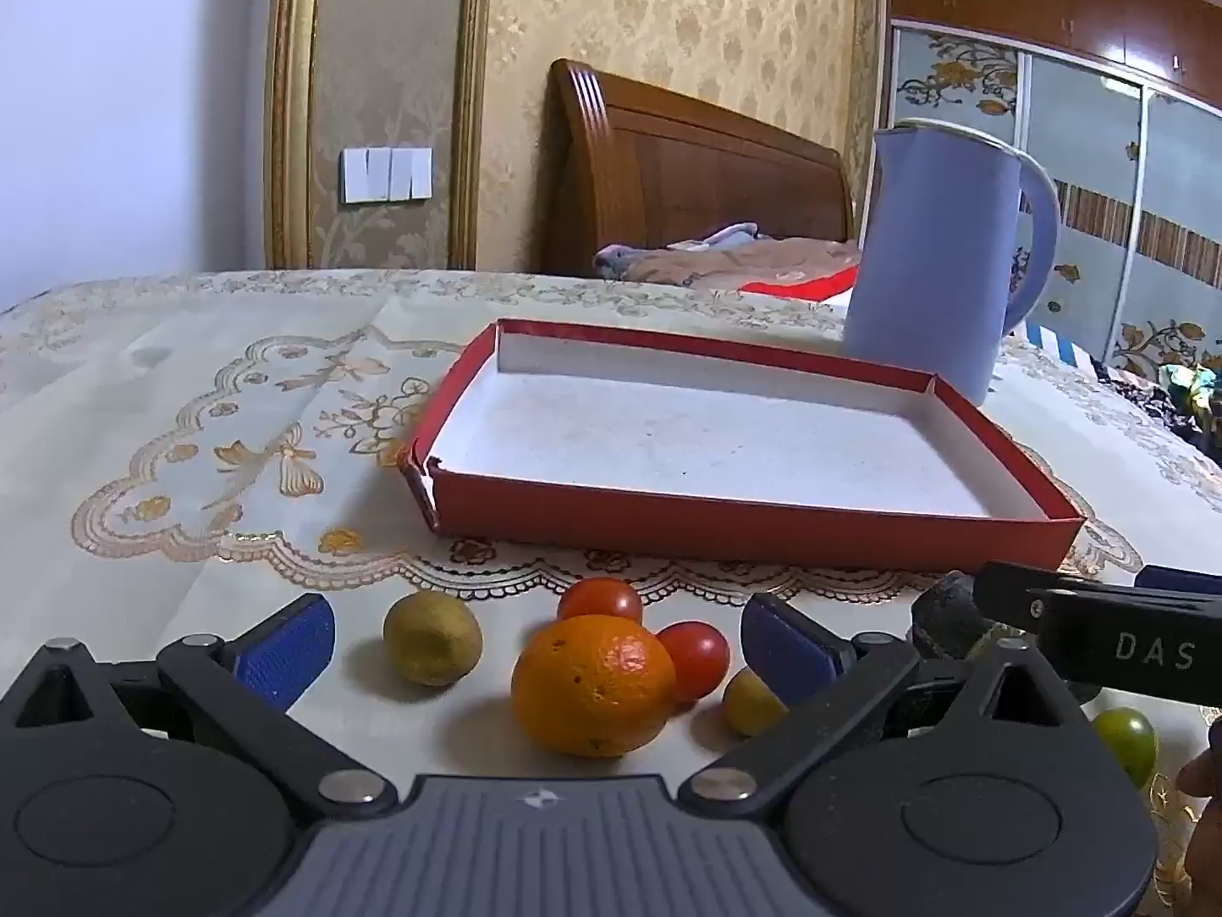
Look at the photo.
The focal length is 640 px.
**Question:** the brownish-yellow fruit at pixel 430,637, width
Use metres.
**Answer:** 0.029 m.

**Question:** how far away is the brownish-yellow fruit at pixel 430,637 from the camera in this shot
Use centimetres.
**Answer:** 17.3 cm.

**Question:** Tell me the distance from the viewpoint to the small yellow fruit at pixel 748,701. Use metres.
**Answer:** 0.163 m.

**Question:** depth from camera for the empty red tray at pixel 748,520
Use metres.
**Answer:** 0.227 m.

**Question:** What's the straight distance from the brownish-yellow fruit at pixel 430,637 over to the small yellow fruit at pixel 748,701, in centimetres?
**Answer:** 9.3 cm.

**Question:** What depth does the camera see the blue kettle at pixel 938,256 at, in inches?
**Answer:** 16.3 in.

